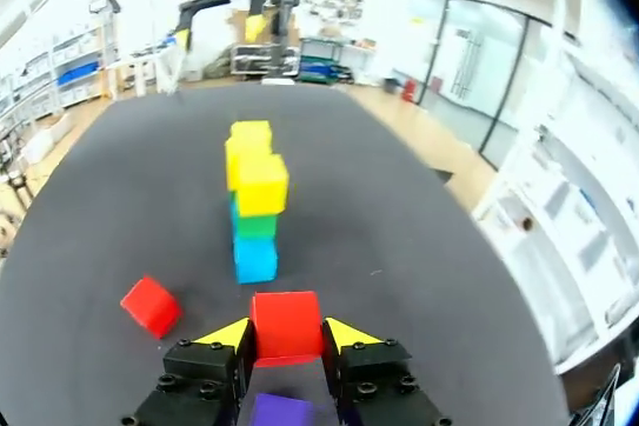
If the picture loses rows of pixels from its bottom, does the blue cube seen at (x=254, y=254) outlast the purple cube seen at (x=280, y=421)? yes
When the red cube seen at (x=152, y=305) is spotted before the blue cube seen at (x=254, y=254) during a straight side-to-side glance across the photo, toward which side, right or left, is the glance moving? right
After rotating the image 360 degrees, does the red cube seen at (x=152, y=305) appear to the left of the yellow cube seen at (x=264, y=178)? yes
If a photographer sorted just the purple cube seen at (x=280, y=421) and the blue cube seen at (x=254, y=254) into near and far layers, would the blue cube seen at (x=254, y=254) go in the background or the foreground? the background
